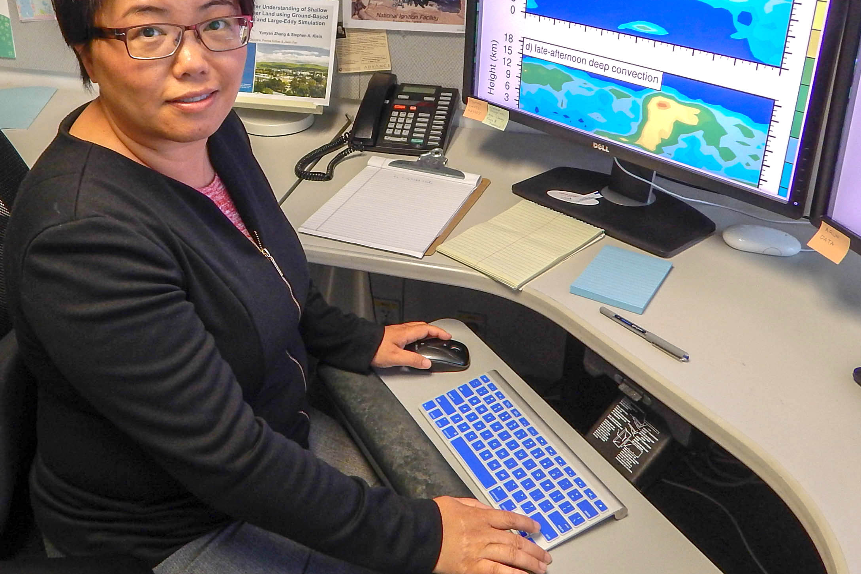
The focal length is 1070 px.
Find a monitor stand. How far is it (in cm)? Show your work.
Pixel: (621, 206)
Edge pixels: (510, 186), (711, 232)
Apparent size = √((711 - 510)² + (232 - 186)²) = 206 px
True size ≈ 26.2 cm
Distance from the camera = focal length × true size / apparent size = 1070 × 26.2 / 206 = 136.1 cm
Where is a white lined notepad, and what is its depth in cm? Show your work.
Pixel: (392, 208)
Edge pixels: (301, 224), (474, 190)
Apparent size = √((474 - 301)² + (224 - 190)²) = 176 px
True size ≈ 22.7 cm
Distance from the camera = focal length × true size / apparent size = 1070 × 22.7 / 176 = 138.0 cm
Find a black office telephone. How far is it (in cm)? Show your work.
Pixel: (391, 123)
Edge pixels: (296, 168), (456, 95)
Apparent size = √((456 - 296)² + (168 - 95)²) = 176 px
True size ≈ 25.9 cm
Distance from the camera = focal length × true size / apparent size = 1070 × 25.9 / 176 = 157.5 cm
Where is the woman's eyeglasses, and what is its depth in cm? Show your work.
Pixel: (176, 34)
Edge pixels: (92, 36), (250, 31)
Apparent size = √((250 - 92)² + (36 - 31)²) = 158 px
True size ≈ 14.8 cm
Distance from the camera = focal length × true size / apparent size = 1070 × 14.8 / 158 = 100.2 cm
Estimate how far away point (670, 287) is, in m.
1.200
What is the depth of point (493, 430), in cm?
110.3
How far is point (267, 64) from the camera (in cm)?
163.4
